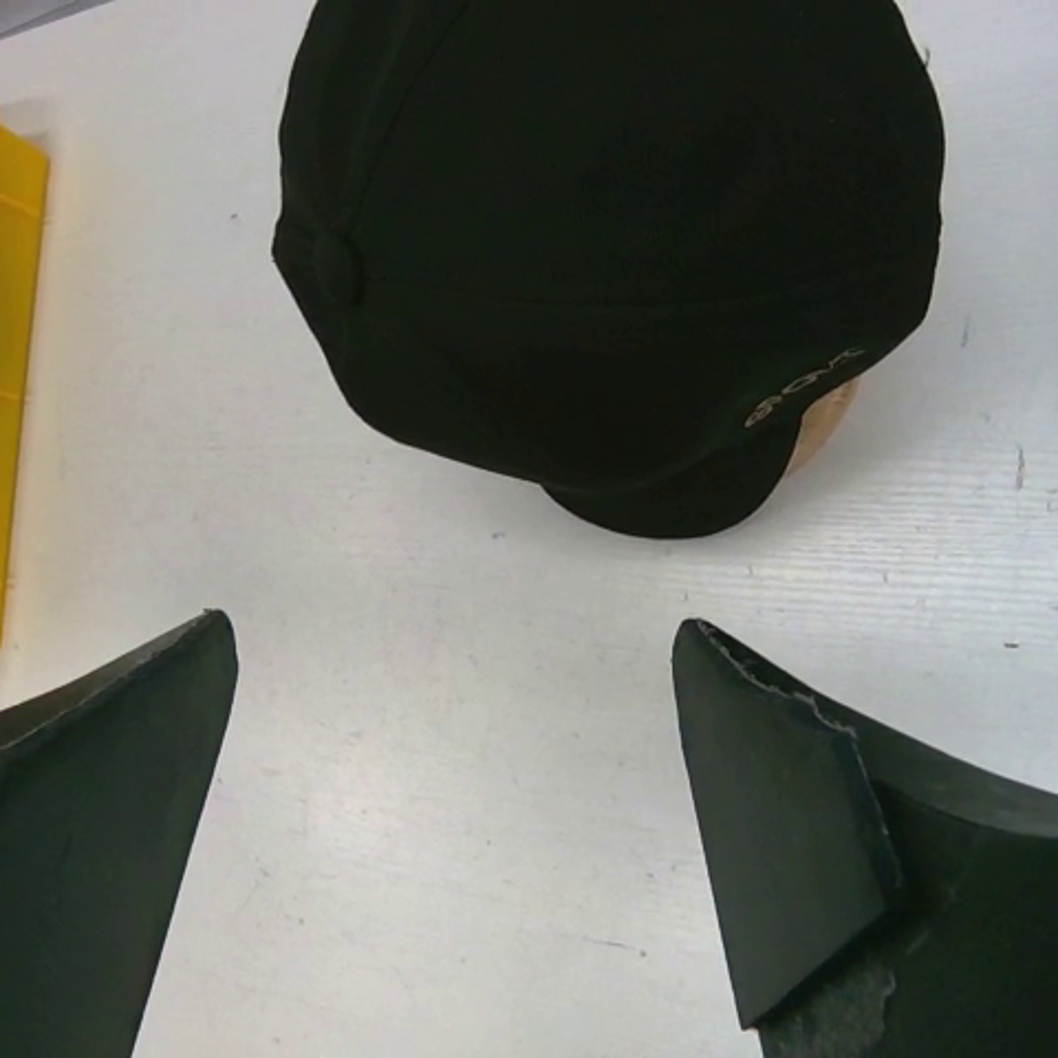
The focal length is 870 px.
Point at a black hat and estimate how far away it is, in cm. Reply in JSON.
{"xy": [591, 236], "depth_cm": 18.6}
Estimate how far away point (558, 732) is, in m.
0.408
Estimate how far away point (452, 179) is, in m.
0.186
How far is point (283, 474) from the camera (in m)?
0.486
